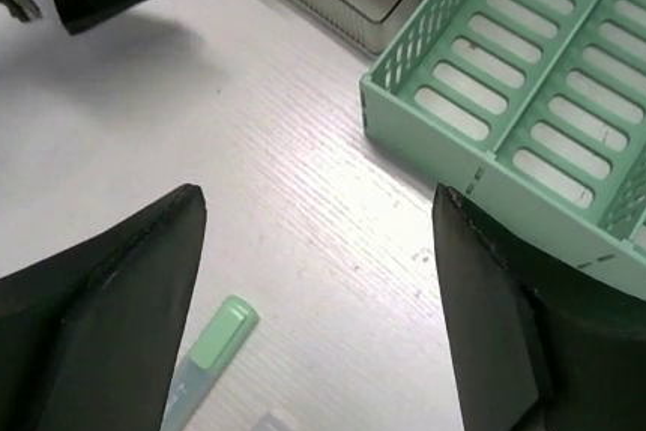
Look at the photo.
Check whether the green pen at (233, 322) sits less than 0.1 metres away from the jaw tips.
no
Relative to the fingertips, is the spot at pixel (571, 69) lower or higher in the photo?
higher
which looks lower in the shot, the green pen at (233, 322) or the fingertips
the green pen at (233, 322)
